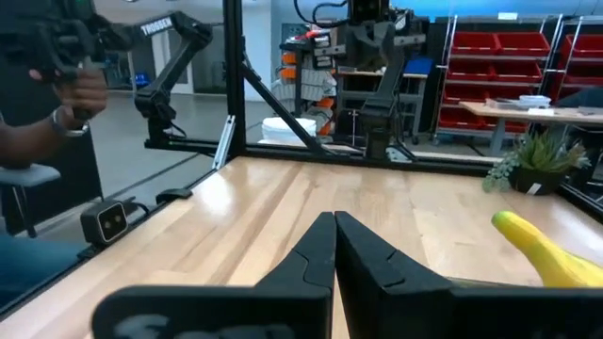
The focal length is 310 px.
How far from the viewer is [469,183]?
659 mm

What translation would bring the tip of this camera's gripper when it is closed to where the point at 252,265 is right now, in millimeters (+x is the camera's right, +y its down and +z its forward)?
(-73, 98, 265)

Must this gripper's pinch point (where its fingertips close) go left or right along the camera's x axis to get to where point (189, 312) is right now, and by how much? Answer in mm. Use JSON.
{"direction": "left", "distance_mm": 24}

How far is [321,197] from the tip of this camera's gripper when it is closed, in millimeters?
462

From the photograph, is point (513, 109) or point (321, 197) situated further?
point (513, 109)

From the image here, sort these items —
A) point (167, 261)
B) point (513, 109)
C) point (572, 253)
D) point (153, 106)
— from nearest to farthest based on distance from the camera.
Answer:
point (167, 261), point (572, 253), point (153, 106), point (513, 109)

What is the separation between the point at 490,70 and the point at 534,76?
51.4 centimetres

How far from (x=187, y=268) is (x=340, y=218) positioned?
1.058ft

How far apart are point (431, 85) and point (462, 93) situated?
397 mm

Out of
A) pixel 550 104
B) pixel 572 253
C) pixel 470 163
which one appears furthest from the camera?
pixel 550 104

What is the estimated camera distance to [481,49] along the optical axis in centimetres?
374.2

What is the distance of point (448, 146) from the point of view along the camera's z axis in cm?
403.9

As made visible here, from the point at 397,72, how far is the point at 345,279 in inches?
28.17

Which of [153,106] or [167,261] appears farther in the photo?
[153,106]

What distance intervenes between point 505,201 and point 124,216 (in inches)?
25.80

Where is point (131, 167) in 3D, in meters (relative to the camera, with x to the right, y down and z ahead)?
(-1.730, -0.038, 3.044)

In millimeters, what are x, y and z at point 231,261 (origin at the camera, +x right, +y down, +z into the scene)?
(-90, 114, 381)

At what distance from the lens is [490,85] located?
12.560 feet

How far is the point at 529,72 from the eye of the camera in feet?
12.28

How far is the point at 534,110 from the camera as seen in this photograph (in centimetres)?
228.6

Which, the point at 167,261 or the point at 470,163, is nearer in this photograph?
the point at 167,261

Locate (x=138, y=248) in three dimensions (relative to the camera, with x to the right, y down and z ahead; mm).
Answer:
(-218, 102, 399)

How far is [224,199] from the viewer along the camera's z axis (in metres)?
0.55

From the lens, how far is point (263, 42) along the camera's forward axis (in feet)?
13.10

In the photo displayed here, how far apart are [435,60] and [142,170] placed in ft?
12.29

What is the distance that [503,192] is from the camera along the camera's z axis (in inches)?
24.12

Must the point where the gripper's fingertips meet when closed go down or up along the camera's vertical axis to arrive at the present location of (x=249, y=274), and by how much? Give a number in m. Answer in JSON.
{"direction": "down", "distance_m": 0.104}
